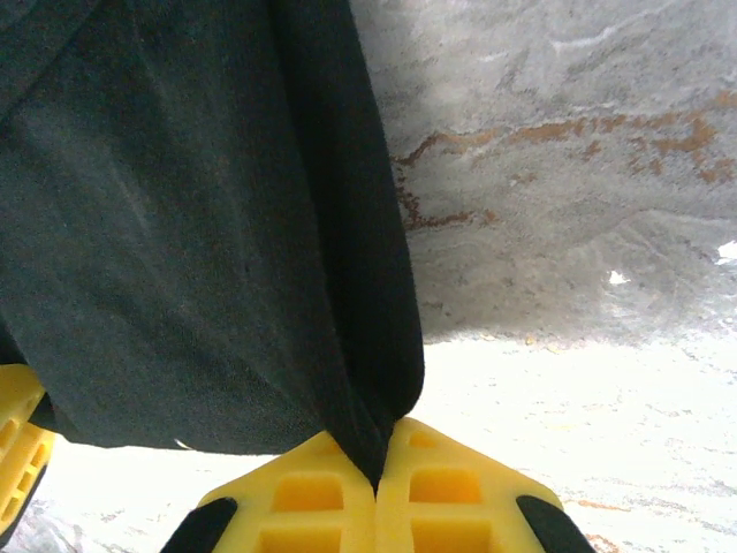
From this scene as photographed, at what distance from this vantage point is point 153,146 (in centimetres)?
11.0

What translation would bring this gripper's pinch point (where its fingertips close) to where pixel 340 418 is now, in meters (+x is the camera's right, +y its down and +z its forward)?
(-0.006, -0.010, -0.012)

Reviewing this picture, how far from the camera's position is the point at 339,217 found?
9.3 cm

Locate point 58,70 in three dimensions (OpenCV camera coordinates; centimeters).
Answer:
(-8.0, -5.3, 11.4)

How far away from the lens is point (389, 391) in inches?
3.92

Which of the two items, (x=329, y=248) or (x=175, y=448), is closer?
(x=329, y=248)

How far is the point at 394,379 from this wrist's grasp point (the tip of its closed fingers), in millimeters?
15

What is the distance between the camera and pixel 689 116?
7.0 cm

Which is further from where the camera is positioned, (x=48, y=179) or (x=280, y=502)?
(x=48, y=179)

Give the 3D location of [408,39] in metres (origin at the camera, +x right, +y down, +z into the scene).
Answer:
(0.007, -0.043, 0.081)

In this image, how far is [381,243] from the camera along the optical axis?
0.093 metres

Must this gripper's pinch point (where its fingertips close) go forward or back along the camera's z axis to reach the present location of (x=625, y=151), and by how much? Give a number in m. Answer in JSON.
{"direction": "back", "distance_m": 0.017}

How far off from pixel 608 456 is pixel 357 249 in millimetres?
79

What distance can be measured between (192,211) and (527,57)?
8.3 centimetres

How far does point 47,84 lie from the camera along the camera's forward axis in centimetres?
11.7

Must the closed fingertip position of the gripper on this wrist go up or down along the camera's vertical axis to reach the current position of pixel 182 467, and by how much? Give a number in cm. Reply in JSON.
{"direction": "down", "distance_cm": 5.3}

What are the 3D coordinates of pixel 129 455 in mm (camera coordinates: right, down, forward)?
(-123, 91, 228)

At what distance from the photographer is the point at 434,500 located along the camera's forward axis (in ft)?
0.238

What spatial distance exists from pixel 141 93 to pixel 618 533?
16.5cm

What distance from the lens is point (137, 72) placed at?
4.06 inches

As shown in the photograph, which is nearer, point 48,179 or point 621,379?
point 621,379

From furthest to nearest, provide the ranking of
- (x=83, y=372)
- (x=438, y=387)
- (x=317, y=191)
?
(x=83, y=372)
(x=438, y=387)
(x=317, y=191)

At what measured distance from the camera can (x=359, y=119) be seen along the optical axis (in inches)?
3.41

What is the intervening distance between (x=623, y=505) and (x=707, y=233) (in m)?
0.075

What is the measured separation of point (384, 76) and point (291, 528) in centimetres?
7.8

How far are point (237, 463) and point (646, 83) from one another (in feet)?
0.607

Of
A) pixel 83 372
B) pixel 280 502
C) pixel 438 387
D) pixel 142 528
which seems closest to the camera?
pixel 280 502
